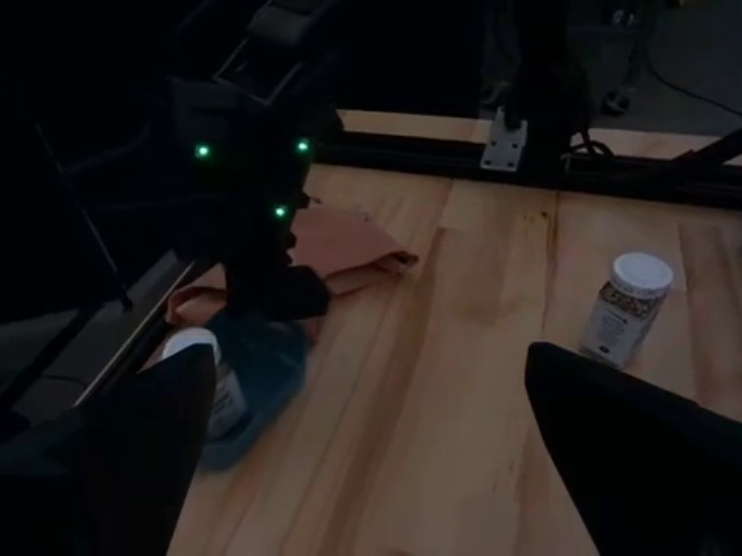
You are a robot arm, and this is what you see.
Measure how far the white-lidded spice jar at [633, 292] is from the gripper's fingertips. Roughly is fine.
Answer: 0.38m
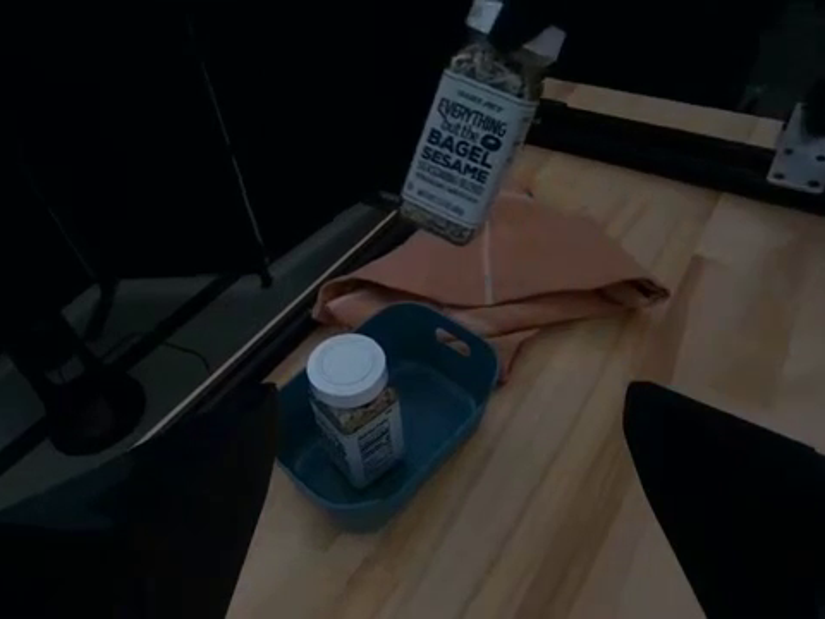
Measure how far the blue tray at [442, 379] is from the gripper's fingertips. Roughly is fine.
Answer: 0.32m
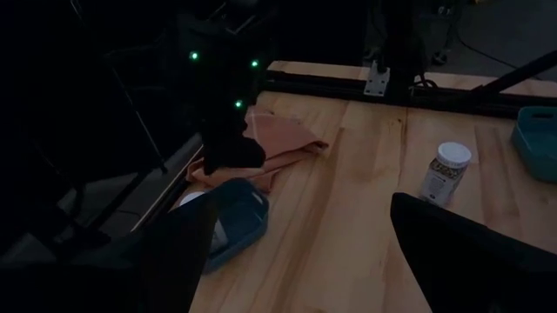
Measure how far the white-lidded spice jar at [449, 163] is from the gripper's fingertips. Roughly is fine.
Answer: 0.38m
